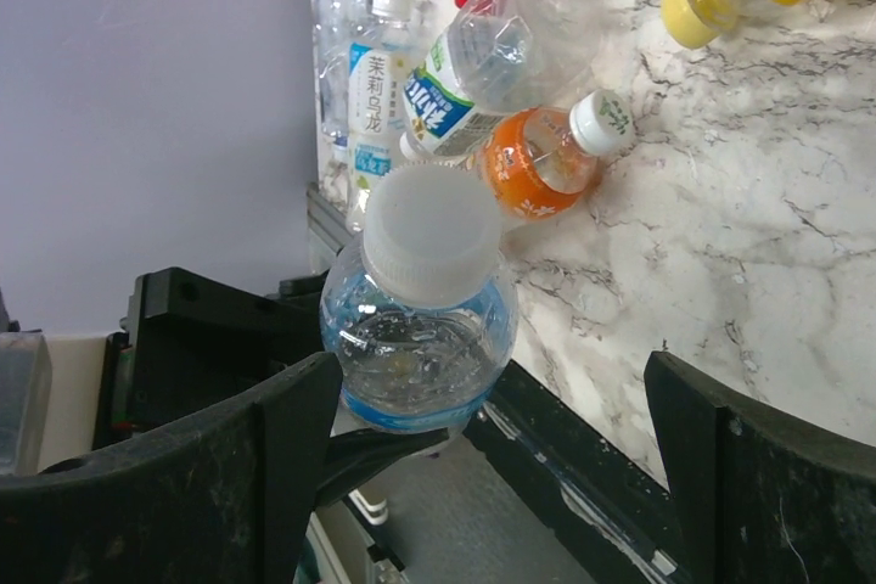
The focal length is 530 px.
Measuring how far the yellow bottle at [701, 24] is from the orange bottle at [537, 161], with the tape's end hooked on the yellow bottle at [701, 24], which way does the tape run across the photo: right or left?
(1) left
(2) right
(1)
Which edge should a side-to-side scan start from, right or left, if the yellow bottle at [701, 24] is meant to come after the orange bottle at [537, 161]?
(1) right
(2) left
(2)
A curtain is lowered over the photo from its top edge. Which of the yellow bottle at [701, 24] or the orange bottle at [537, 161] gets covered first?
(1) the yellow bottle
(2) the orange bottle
(1)
